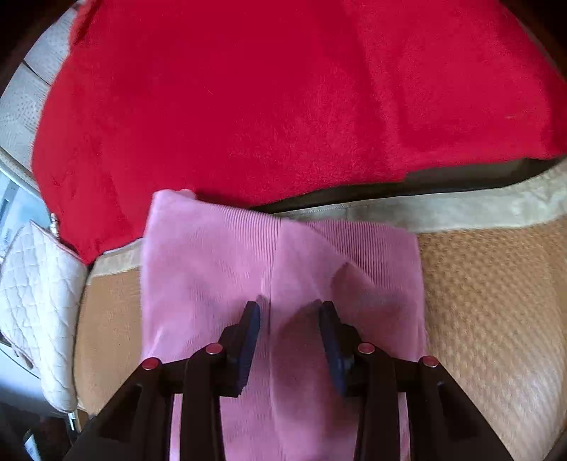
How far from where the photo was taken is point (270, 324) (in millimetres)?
126

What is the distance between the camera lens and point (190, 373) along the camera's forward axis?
2.51 inches

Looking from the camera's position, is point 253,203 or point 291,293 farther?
point 253,203

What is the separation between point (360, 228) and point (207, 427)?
136mm

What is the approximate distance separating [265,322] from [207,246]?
0.220 ft

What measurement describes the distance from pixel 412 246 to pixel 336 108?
120 millimetres

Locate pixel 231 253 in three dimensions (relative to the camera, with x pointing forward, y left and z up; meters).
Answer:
(0.146, 0.037, -0.003)

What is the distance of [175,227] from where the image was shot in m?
0.151

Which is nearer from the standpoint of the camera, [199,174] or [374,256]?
[374,256]

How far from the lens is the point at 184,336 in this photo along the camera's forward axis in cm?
12.9

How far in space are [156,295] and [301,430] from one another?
0.444 ft

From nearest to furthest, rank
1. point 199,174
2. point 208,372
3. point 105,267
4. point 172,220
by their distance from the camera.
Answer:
point 208,372, point 172,220, point 199,174, point 105,267

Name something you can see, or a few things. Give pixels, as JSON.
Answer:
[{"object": "white quilted cushion", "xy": [31, 294]}]

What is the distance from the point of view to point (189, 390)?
0.056m

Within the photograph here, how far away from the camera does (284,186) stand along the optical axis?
0.192 meters

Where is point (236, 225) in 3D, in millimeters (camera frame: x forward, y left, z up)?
(150, 35, 17)

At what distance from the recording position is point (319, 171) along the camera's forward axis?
176 millimetres

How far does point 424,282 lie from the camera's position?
125mm
